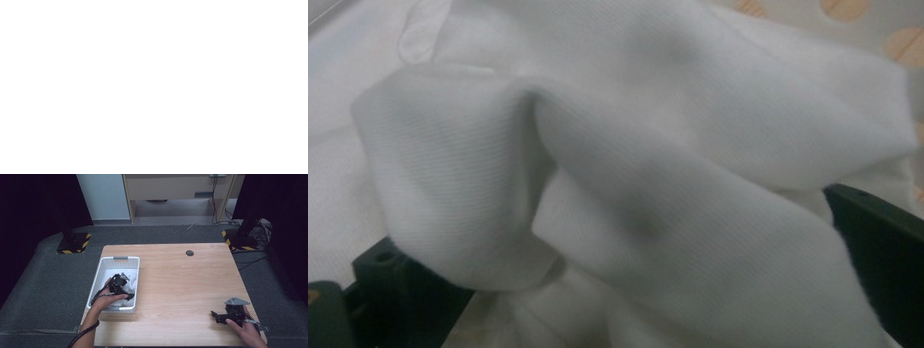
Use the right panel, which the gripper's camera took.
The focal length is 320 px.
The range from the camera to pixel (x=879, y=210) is 6.9 centimeters.
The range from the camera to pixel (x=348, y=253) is 9.9 centimeters.
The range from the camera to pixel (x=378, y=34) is 12.8 centimeters.
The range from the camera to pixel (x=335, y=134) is 12.2 centimeters.
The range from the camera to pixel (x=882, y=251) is 6.8 centimeters.
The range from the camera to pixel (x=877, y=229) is 6.8 centimeters.
